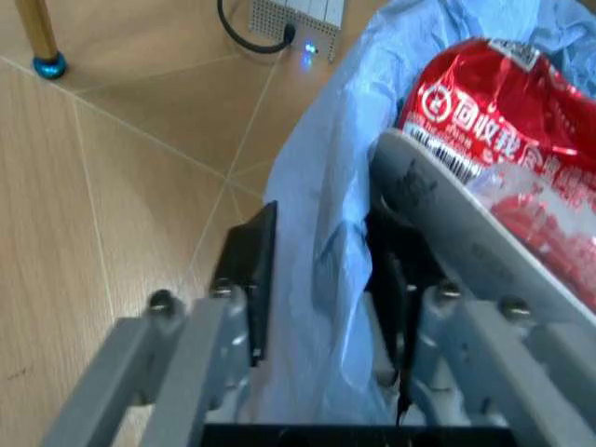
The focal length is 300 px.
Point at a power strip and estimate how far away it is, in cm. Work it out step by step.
Location: (318, 19)
Edge pixels: (249, 21), (340, 31)
Size in pixels = √((340 - 249)² + (31 - 21)²) = 92 px
Real size ≈ 13.3 cm
Distance from the camera = focal length · real size / size in pixels = 300 · 13.3 / 92 = 43.4 cm
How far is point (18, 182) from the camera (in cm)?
31.0
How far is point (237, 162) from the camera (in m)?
0.370
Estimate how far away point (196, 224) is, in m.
0.334
